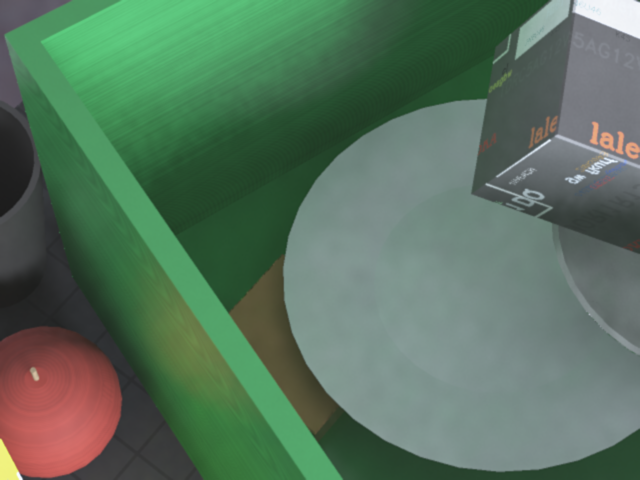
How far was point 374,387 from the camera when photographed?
0.651m

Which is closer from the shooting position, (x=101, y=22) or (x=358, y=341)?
(x=101, y=22)

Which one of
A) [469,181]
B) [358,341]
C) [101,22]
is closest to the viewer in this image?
[101,22]

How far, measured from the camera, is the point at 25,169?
66.3 cm

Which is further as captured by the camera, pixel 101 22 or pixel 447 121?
pixel 447 121

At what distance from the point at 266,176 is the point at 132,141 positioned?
12.8cm

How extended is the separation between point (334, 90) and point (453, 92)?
0.099 m

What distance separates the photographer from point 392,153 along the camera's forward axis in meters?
0.716

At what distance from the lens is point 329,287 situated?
68.0cm

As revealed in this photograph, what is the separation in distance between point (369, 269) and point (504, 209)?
7.7cm

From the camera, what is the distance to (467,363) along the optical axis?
2.179 ft

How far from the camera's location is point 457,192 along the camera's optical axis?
713mm

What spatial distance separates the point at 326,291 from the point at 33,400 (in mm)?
152

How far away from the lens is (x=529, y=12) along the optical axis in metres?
0.761

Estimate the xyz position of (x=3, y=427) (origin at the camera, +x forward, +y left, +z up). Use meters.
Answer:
(0.617, 0.141, -0.084)

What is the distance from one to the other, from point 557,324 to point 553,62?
176 mm

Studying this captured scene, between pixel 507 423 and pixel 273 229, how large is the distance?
167mm

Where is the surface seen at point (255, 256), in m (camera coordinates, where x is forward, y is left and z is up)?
(0.718, 0.033, -0.009)

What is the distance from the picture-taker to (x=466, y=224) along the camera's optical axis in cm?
70.3

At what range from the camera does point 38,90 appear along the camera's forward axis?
0.511 metres

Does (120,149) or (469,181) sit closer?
(120,149)

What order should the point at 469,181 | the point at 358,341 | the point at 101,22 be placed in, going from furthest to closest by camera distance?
the point at 469,181
the point at 358,341
the point at 101,22

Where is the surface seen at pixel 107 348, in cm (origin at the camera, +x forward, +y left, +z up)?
(69.6, 10.7, -5.5)
